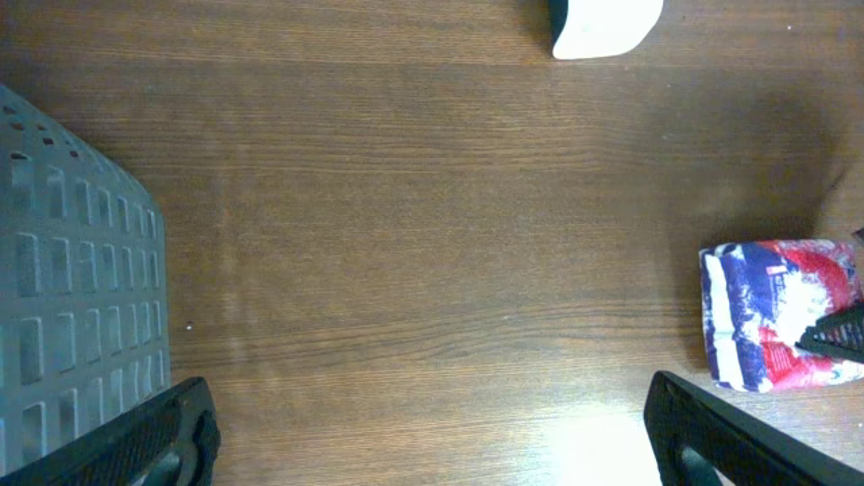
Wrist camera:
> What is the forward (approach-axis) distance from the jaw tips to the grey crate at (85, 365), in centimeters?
Around 10.6 centimeters.
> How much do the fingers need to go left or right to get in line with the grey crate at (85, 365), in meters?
Left 0.183 meters.
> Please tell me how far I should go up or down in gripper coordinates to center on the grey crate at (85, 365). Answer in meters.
Down 0.086 meters.
